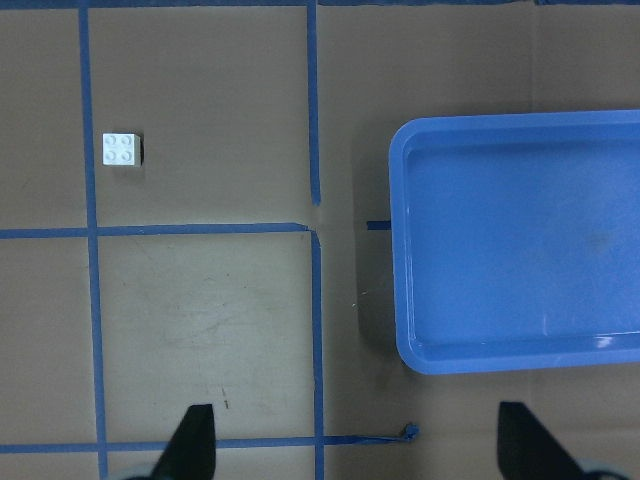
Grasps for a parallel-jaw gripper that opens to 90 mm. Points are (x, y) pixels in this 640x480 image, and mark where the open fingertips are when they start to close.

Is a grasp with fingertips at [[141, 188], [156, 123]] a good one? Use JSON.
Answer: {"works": false, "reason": "slips"}

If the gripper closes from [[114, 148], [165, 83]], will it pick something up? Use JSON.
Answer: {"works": false, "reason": "finger_hits_object"}

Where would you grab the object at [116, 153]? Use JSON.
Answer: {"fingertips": [[98, 150], [149, 151]]}

